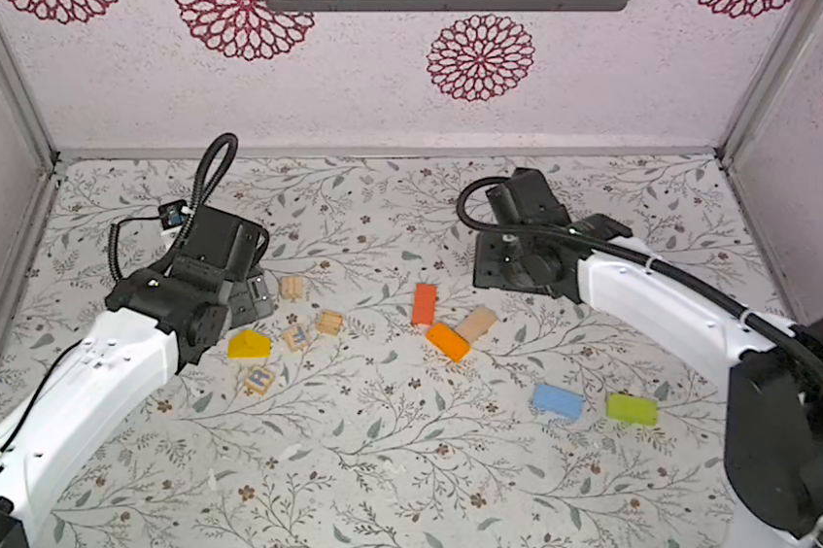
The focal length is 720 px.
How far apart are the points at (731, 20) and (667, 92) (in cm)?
15.1
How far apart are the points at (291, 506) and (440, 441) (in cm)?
20.0
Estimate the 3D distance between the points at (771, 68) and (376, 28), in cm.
62.1
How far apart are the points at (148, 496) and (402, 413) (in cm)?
32.9
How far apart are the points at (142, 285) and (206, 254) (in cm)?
7.1
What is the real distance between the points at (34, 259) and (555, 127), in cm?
88.8
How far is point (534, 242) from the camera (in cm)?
69.9
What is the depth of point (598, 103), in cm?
122.8
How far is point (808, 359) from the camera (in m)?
0.531
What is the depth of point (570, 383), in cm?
97.1
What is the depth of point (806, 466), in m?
0.489
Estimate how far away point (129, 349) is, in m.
0.539
